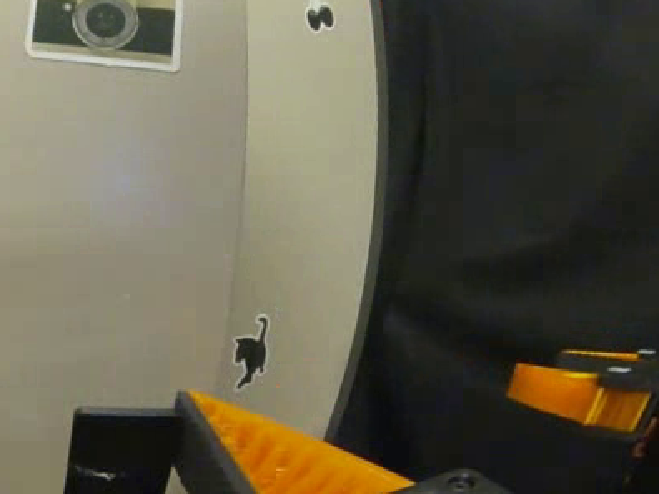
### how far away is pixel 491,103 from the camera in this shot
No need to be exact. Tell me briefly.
124 cm, roughly.

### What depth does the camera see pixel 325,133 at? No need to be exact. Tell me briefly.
39 cm.

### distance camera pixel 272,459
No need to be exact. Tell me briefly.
Approximately 12 cm.

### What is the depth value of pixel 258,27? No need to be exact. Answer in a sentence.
The camera is 33 cm from pixel 258,27.

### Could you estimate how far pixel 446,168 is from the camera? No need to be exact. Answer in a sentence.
The depth is 124 cm.

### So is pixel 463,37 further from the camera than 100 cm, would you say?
Yes

